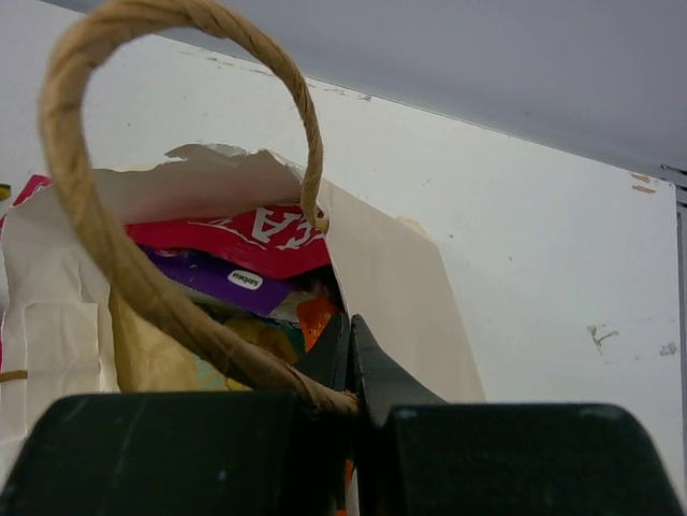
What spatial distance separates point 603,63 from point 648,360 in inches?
13.96

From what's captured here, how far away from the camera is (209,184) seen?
0.21 metres

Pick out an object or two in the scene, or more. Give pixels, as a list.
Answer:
- string handle [107,246]

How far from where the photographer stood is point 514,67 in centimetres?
54.5

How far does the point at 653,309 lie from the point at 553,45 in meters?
0.34

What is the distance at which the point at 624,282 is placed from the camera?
510mm

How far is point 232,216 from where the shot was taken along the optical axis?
23.3 cm

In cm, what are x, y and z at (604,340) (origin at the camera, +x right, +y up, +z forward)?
(28.8, -8.6, 47.7)

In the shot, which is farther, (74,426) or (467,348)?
(467,348)

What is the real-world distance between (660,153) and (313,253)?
602mm

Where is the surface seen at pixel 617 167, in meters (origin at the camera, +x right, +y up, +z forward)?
(0.375, 0.138, 0.590)

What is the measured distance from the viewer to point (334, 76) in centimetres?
61.8

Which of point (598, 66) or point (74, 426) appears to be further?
point (598, 66)

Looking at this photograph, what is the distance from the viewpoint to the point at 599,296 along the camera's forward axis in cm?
50.0

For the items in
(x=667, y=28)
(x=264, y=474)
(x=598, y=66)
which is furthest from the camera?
(x=598, y=66)

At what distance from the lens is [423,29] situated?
1.761 feet

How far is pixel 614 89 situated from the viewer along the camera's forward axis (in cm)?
53.0

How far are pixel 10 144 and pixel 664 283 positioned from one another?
32.76 inches
